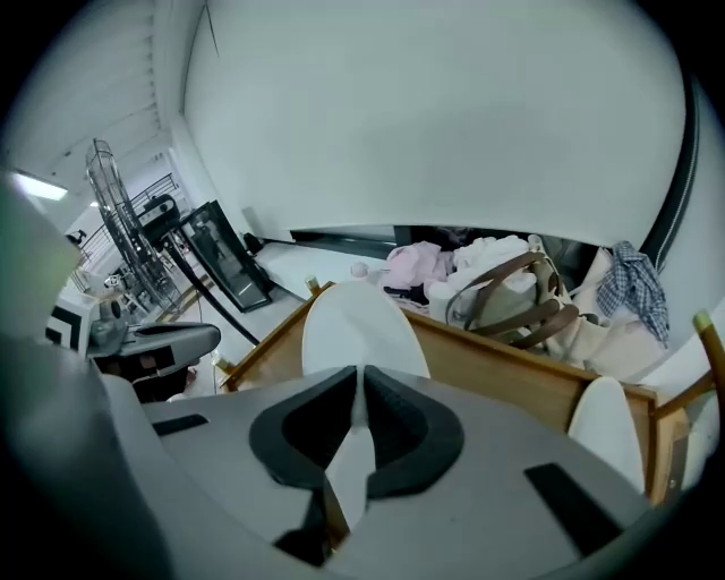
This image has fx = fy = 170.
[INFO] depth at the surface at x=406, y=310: 0.259 meters
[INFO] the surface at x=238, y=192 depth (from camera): 1.123 meters
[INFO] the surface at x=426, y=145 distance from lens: 0.375 meters
